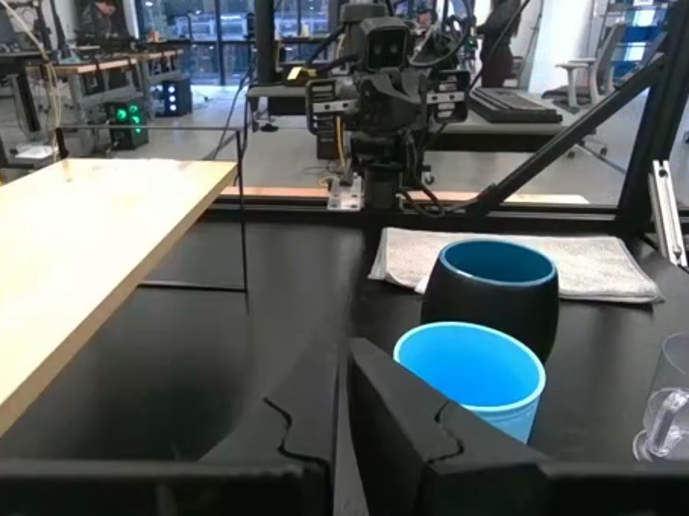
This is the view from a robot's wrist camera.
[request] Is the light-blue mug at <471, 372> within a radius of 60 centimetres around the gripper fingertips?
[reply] Yes.
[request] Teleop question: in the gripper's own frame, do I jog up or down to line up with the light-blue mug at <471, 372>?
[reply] Down.
